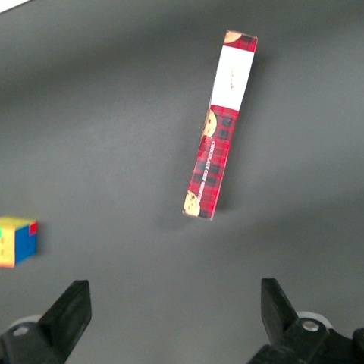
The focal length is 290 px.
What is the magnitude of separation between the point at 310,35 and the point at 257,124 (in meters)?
0.151

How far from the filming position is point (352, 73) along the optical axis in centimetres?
42.6

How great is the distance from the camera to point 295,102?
43.9cm

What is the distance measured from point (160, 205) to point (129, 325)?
211 mm

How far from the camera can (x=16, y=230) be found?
435mm

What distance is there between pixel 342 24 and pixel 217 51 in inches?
7.39

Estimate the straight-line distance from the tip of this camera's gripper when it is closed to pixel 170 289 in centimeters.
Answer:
33.8

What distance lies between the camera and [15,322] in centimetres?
50.0

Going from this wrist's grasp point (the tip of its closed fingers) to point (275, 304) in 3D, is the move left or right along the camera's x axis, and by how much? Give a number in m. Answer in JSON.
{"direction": "right", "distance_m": 0.043}

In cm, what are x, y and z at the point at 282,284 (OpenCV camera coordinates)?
(16.2, 16.6, 46.4)

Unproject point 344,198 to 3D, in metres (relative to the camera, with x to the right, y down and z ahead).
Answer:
(0.254, 0.026, 0.449)

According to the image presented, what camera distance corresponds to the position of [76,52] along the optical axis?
0.462 meters

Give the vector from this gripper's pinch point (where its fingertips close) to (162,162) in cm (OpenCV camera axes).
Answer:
(-2.5, -8.4, 29.6)

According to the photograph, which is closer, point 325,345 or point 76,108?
point 325,345

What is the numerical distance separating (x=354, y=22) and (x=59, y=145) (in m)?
0.483

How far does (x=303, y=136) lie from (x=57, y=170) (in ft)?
1.272

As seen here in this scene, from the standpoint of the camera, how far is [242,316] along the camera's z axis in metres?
0.474

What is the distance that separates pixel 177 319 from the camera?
1.584 ft

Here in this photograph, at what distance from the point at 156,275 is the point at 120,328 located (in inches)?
4.41

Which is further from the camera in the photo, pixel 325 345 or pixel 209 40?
pixel 209 40

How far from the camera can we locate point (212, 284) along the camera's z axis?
472 mm

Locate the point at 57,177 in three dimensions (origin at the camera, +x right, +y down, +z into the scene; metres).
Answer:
(-0.197, -0.008, 0.474)

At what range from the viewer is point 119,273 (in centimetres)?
48.1

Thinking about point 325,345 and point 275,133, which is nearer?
point 325,345

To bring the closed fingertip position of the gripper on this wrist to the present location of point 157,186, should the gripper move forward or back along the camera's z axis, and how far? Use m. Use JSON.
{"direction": "forward", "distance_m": 0.300}
